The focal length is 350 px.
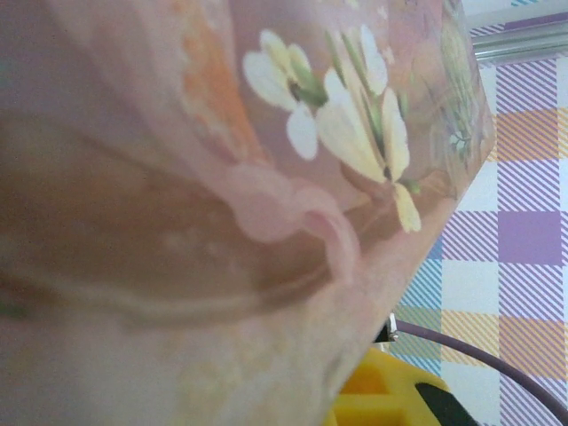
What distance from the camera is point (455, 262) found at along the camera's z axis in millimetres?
621

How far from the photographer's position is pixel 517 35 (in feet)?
1.958

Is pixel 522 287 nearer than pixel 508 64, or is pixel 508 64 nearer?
pixel 522 287

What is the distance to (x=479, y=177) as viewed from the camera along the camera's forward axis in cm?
62.5

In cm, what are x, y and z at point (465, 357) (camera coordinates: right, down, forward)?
(32.1, 24.6, 59.3)

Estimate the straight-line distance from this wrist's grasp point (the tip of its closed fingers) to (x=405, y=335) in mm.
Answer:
619

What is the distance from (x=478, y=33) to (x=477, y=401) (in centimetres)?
63.5

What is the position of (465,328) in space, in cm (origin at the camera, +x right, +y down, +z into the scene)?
(32.4, 19.9, 60.0)

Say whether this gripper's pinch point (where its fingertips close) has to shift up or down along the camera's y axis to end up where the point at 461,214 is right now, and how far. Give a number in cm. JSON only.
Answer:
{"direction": "up", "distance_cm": 3.5}

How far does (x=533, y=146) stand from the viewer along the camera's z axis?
598 millimetres

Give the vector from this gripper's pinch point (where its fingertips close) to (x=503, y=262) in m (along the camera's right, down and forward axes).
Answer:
(0.385, 0.047, 0.499)

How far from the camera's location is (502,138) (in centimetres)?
61.9

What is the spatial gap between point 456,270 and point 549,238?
0.499 ft

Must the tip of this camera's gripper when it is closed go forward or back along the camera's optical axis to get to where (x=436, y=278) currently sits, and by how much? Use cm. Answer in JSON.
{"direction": "forward", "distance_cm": 53.6}

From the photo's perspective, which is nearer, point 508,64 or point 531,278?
point 531,278

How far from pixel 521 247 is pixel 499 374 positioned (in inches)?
8.50

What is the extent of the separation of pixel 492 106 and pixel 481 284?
323mm

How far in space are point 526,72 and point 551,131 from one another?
0.389 feet

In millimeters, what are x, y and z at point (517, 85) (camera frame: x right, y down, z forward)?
(430, -232, 621)

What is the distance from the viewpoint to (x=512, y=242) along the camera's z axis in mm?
591

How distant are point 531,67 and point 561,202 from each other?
247 mm

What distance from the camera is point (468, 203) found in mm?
626

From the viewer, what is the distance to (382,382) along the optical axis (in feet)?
0.206

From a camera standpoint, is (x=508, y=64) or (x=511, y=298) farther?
(x=508, y=64)

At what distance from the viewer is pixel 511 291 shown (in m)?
0.581
